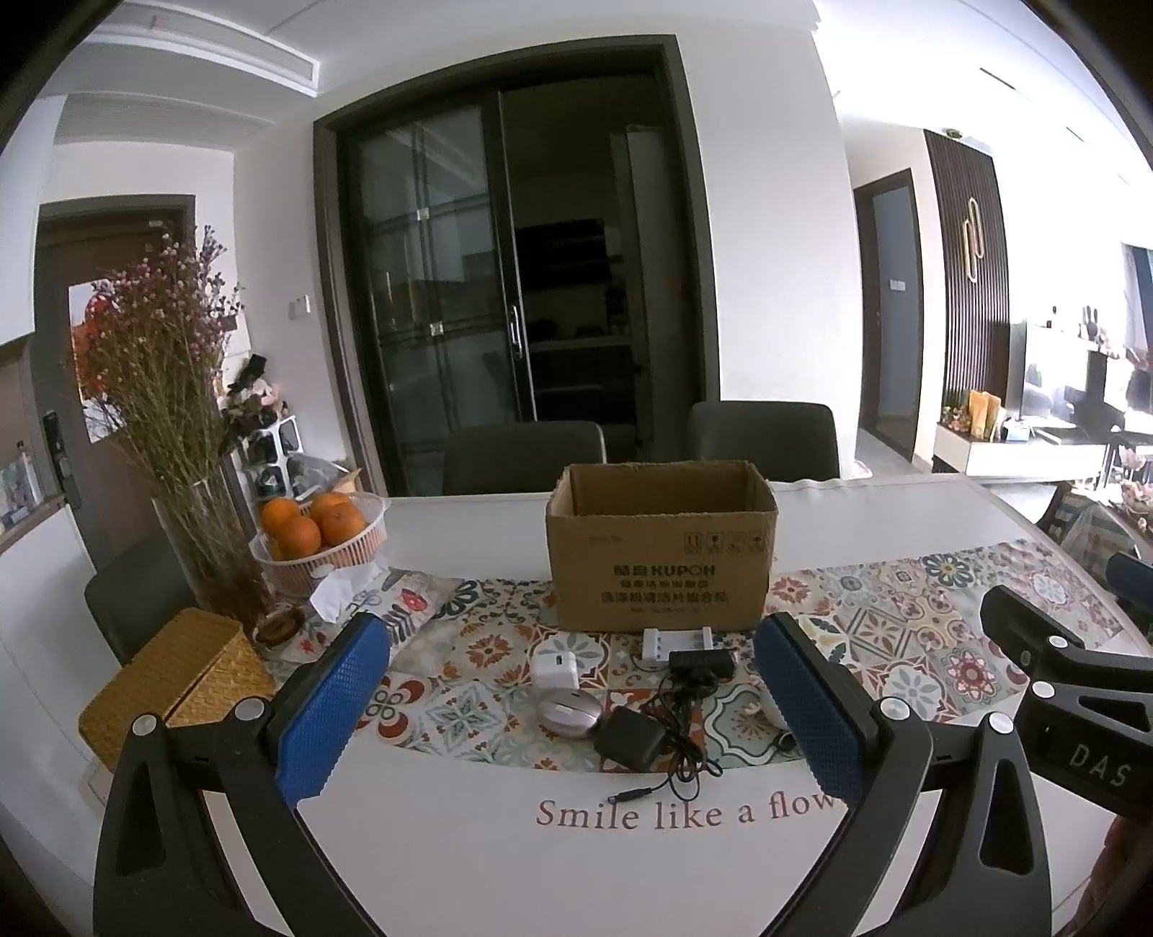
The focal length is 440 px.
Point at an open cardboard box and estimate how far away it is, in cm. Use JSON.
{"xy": [660, 548], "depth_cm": 42.2}
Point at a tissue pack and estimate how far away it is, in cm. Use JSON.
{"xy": [375, 599], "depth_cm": 47.5}
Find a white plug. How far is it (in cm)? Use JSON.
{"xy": [555, 669], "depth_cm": 39.0}
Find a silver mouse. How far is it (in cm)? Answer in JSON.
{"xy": [570, 714], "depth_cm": 35.5}
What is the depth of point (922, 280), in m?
1.998
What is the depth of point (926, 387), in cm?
221.5
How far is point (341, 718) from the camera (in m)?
0.080
